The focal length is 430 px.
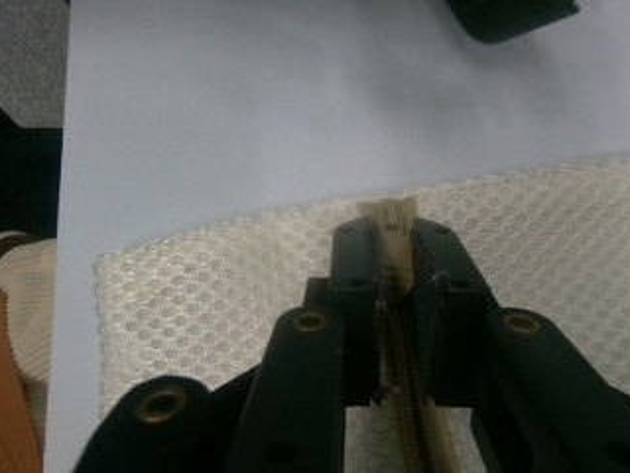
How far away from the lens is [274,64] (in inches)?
5.59

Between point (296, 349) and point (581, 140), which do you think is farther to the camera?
point (581, 140)

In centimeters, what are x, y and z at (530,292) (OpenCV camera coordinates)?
(5.8, 1.5, 11.0)

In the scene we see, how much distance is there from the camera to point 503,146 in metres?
0.124

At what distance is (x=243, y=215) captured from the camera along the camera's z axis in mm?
129

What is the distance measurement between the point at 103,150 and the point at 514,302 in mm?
132

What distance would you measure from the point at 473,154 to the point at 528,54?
4.0 cm

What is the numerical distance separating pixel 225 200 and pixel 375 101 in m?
0.056

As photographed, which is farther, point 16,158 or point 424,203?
point 16,158

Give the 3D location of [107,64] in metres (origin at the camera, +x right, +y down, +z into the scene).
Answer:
(-0.070, -0.059, 0.150)

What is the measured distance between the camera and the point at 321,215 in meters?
0.124

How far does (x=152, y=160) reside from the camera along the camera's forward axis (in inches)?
5.44

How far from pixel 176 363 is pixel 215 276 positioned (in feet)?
0.082

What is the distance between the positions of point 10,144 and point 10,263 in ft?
0.448

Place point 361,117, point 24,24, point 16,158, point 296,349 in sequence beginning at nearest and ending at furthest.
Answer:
point 296,349 < point 361,117 < point 16,158 < point 24,24

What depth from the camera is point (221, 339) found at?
118 mm

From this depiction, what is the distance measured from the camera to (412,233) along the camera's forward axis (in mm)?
92

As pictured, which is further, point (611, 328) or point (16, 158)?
point (16, 158)

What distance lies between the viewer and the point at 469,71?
0.132m

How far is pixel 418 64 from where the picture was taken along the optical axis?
0.135 meters

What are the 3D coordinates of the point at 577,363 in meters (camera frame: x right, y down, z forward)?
(0.035, 0.017, 0.054)

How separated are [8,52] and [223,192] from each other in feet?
4.057

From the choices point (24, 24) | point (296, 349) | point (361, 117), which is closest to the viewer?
point (296, 349)
